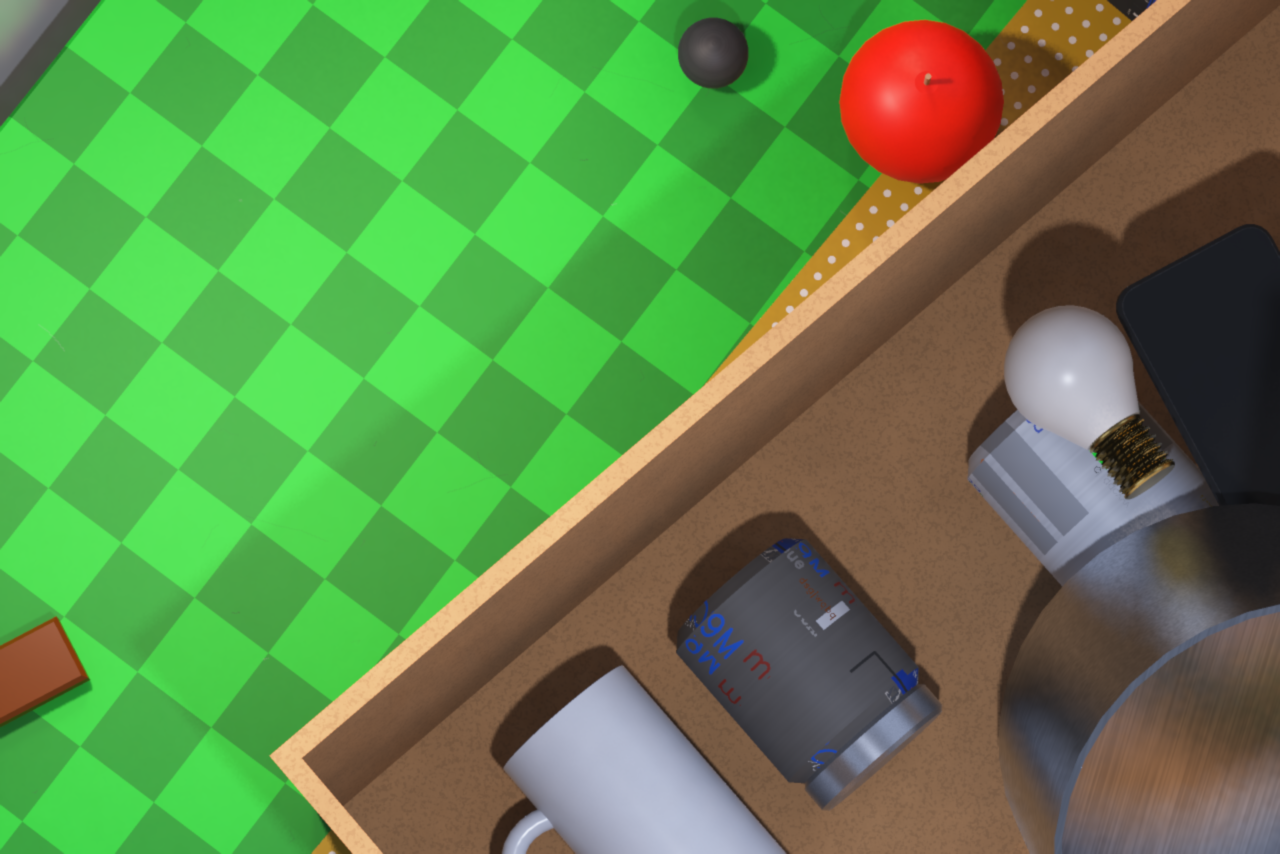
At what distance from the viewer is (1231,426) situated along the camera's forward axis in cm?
173.0

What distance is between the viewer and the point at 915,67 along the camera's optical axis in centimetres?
178.0

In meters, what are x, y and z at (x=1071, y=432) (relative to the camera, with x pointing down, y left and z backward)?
(0.002, -0.175, -1.704)

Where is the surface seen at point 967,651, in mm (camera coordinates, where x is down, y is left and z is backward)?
(96, -140, -1798)

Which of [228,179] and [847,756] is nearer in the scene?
[847,756]

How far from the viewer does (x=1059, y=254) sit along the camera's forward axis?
1829mm

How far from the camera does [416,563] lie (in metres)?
1.808

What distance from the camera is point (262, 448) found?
181.7 centimetres

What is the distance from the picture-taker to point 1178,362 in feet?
5.675

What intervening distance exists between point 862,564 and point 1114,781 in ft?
0.491

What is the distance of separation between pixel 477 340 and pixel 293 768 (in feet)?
1.010

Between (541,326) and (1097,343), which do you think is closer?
(1097,343)

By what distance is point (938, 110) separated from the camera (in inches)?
69.97

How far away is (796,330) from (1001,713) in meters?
0.216

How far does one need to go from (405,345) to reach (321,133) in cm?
10.2

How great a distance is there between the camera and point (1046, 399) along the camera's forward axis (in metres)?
1.697
